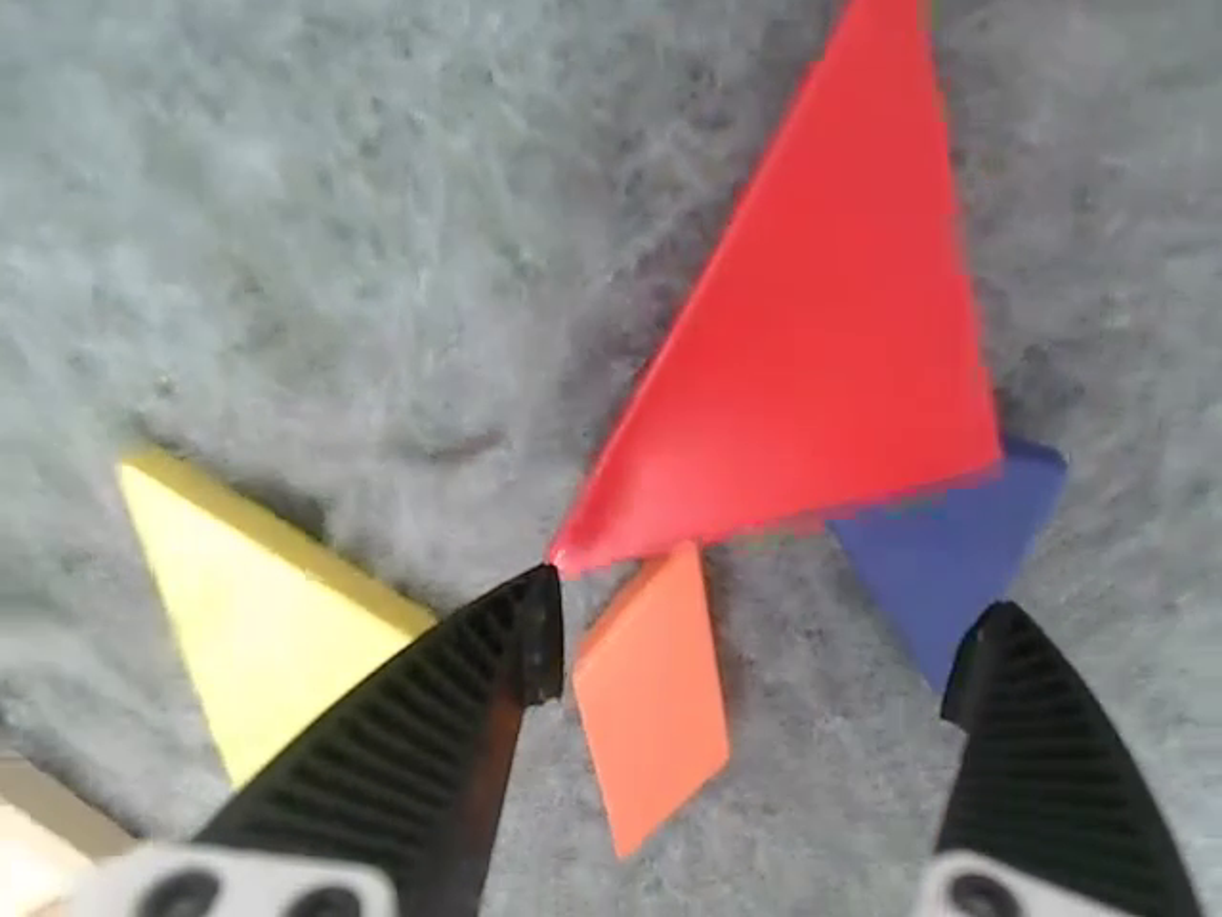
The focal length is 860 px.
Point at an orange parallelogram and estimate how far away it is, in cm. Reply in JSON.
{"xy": [653, 698], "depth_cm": 15.3}
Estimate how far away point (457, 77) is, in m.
0.114
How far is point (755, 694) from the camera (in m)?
0.162
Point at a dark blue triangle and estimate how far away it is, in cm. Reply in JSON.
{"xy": [955, 545], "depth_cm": 13.7}
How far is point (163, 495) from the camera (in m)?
0.134
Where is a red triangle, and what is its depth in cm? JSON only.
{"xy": [821, 365], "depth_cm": 12.3}
